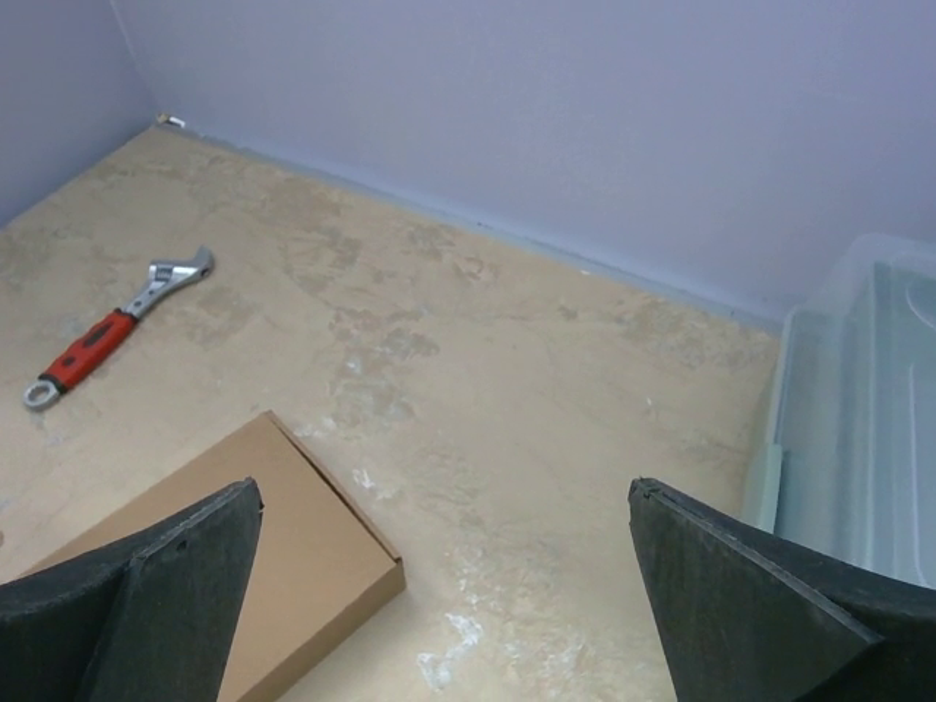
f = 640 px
(1) With respect to the gripper, is the box at (x=326, y=569) located on the left or on the right? Answer in a sentence.
Solution: To reach the box at (x=326, y=569), the hand has to go left.
(2) I need the approach-axis distance from the fingertips to the box at (x=326, y=569). Answer in a sentence.
Solution: Measured along the approach axis, the fingertips are short of the box at (x=326, y=569) by 12.4 centimeters.
